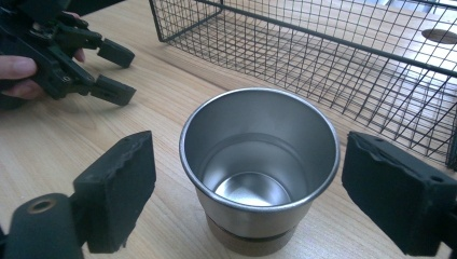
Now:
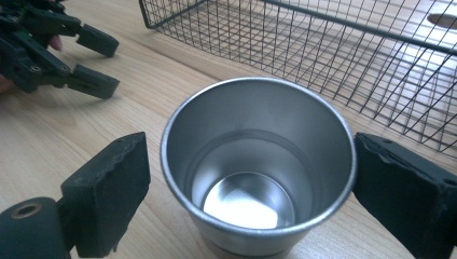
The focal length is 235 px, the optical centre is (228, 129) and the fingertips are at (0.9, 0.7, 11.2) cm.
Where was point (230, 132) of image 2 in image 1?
[236, 135]
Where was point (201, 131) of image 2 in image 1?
[211, 133]
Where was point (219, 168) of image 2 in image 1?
[226, 168]
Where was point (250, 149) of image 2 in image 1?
[253, 151]
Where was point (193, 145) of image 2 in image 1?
[204, 146]
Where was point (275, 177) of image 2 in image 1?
[274, 176]
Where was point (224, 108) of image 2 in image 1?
[231, 114]
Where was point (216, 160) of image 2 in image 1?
[223, 160]
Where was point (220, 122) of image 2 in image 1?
[228, 126]
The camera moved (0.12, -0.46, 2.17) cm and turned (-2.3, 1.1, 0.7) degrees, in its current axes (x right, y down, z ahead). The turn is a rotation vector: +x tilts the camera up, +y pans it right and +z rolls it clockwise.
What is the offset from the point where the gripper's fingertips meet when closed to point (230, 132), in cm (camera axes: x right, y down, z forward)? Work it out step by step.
Same point in image 1: (236, 135)
Lens distortion: small
Without the rotation = (236, 135) rotated by (2.3, -1.1, -0.7) degrees = (231, 125)
Disparity in y = 125 - 132 = -7 px, too small to triangulate
Depth by eye ≈ 14.5 cm
Right of the camera = (x - centre x) * depth / focal length = (230 - 228) * 14.5 / 235 = 0.1 cm
Down from the camera = (y - centre y) * depth / focal length = (132 - 129) * 14.5 / 235 = 0.2 cm
From the fingertips = (right, down, depth) - fingertips = (0.1, 0.2, 14.5) - (0.9, 0.7, 11.2) = (-0.8, -0.5, 3.3) cm
Is that point where the fingertips would close? no
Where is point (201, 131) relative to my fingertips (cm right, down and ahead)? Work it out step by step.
Same point in image 1: (211, 133)
Lens distortion: small
Without the rotation = (211, 133) rotated by (2.3, -1.1, -0.7) degrees = (206, 124)
Disparity in y = 124 - 131 = -7 px, too small to triangulate
Depth by eye ≈ 12.1 cm
Right of the camera = (x - centre x) * depth / focal length = (201 - 228) * 12.1 / 235 = -1.4 cm
Down from the camera = (y - centre y) * depth / focal length = (131 - 129) * 12.1 / 235 = 0.1 cm
From the fingertips = (right, down, depth) - fingertips = (-1.4, 0.1, 12.1) - (0.9, 0.7, 11.2) = (-2.3, -0.6, 0.9) cm
Is that point where the fingertips would close? maybe
